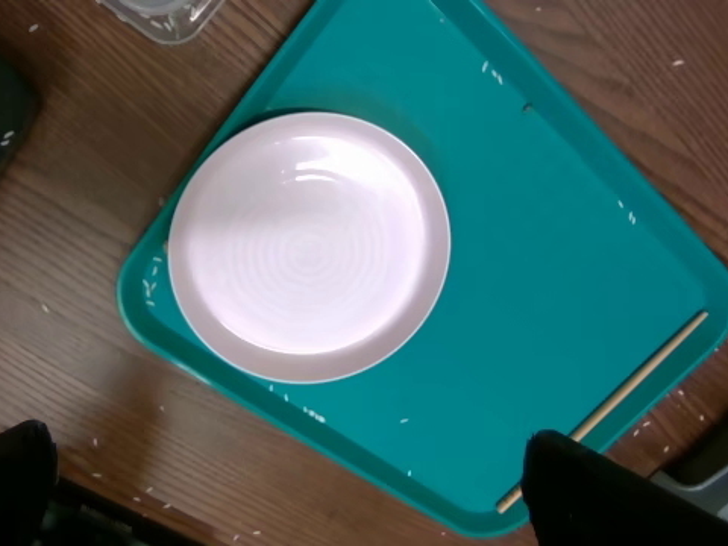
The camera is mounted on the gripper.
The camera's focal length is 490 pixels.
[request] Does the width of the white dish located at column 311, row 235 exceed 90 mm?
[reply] yes
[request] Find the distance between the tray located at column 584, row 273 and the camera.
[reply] 375 mm
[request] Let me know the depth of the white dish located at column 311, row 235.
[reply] 336 mm
